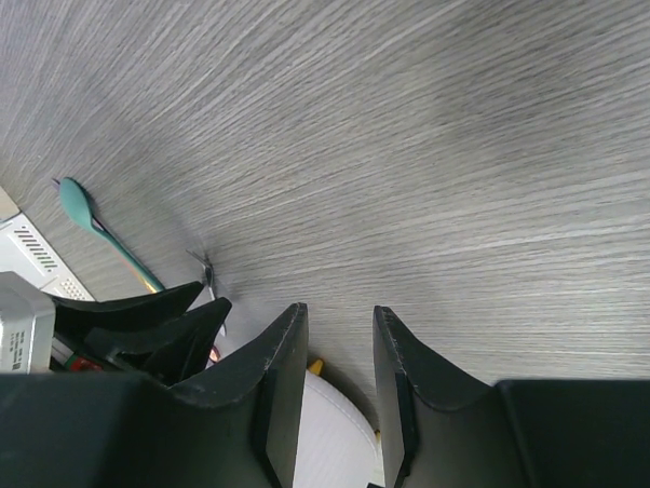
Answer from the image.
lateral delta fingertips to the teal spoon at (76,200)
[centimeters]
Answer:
I'd say 22.6 cm left.
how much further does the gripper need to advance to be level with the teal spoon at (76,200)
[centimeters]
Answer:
18.0 cm.
